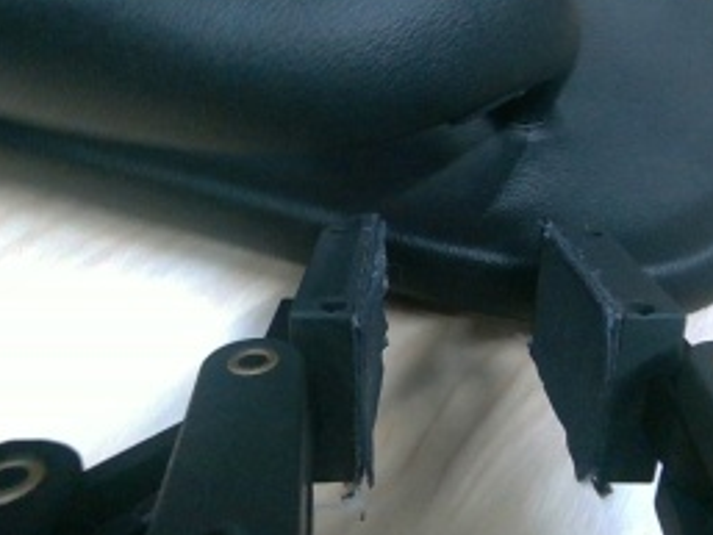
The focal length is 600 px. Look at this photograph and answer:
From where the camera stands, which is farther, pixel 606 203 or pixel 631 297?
pixel 606 203

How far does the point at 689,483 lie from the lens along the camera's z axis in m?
0.067

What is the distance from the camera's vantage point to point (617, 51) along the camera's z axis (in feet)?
0.422

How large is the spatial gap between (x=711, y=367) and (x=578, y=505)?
0.052 m

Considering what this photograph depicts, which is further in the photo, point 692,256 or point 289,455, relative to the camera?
point 692,256

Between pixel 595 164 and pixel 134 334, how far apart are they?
9.8 cm

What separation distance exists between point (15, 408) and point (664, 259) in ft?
0.415

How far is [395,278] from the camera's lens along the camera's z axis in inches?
4.22

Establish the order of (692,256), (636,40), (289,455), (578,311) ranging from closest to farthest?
(289,455) < (578,311) < (692,256) < (636,40)

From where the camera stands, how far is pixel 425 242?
0.337 feet

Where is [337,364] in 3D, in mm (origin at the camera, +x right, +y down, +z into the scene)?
(-2, 12, 75)

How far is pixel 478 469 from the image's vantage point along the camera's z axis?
0.369ft

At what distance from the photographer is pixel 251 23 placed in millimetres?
86

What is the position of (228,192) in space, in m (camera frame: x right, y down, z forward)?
(-0.022, -0.013, 0.109)

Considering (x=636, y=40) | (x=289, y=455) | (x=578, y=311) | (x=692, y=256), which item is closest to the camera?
(x=289, y=455)

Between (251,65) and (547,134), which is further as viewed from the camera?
(547,134)

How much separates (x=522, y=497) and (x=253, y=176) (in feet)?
0.249

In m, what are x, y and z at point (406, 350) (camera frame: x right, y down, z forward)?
(0.010, 0.016, 0.120)

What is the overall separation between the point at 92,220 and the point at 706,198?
0.129 metres

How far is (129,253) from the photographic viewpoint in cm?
13.6

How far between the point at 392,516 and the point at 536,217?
0.197ft

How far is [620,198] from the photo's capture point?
105 millimetres

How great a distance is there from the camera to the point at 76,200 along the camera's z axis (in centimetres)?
14.3
